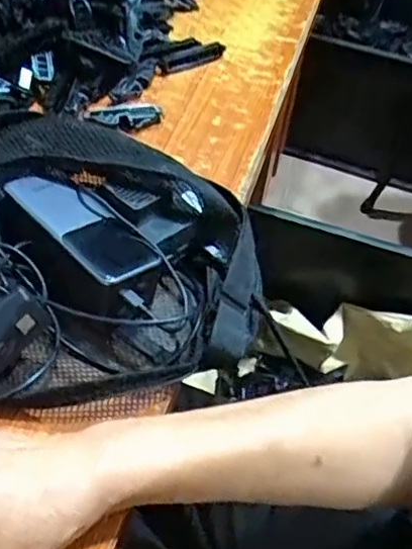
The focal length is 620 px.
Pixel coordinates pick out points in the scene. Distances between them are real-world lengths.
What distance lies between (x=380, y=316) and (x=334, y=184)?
2.197 feet

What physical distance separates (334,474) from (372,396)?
0.053 m

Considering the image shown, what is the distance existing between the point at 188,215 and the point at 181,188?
0.023 meters

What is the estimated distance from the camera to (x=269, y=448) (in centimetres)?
33.9

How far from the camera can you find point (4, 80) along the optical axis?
600 millimetres

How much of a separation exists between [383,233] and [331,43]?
44.0cm

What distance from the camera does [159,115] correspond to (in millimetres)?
596

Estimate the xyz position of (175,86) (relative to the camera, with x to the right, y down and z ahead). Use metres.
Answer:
(-0.033, -0.196, 0.650)

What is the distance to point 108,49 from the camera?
0.622 meters

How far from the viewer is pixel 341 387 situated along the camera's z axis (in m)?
0.376

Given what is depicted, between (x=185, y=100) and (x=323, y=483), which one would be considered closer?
(x=323, y=483)

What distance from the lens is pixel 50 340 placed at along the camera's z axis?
16.45 inches

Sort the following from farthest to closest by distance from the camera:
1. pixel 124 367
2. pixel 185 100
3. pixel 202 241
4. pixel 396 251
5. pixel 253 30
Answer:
pixel 396 251
pixel 253 30
pixel 185 100
pixel 202 241
pixel 124 367

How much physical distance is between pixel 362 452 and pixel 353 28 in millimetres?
1591

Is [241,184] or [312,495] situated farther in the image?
[241,184]

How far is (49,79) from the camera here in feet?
2.014

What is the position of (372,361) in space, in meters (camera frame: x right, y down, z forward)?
(0.283, 0.150, 1.067)

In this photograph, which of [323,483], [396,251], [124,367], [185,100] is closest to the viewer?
[323,483]

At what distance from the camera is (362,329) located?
1030mm

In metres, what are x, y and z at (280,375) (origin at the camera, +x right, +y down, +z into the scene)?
(0.127, 0.175, 1.063)

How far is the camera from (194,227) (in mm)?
458

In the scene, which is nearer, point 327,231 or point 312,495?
point 312,495

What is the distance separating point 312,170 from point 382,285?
2.056ft
